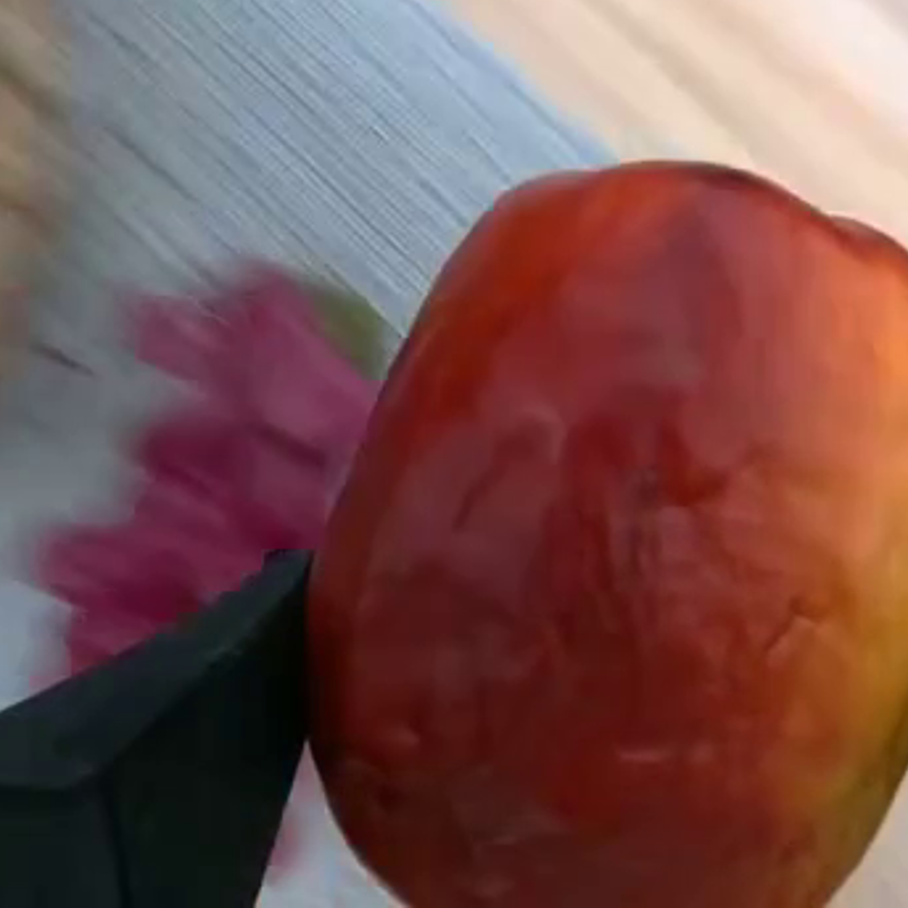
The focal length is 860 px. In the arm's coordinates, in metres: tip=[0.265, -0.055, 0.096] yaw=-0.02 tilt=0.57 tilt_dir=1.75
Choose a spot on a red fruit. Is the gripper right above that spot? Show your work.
Red fruit: pixel (645, 529)
Where the gripper would land: (613, 585)
Error right in the image: about 0.004 m
Error up in the image: about 0.003 m
Image right, in the arm's axes = (cos(yaw), sin(yaw)) = (cos(-0.02), sin(-0.02)) = (1.000, -0.020)
Image up, in the arm's axes = (-sin(yaw), cos(yaw)) = (0.020, 1.000)
Move = error right * image right + error up * image up = 0.004 * (1.000, -0.020) + 0.003 * (0.020, 1.000) = (0.004, 0.003) m
Goal = tip + move = (0.265, -0.055) + (0.004, 0.003) = (0.269, -0.052) m
Length of the move = sqrt(0.004^2 + 0.003^2) = 0.005 m
Lined up (within 0.02 m)? 0.005 < 0.02, so yes
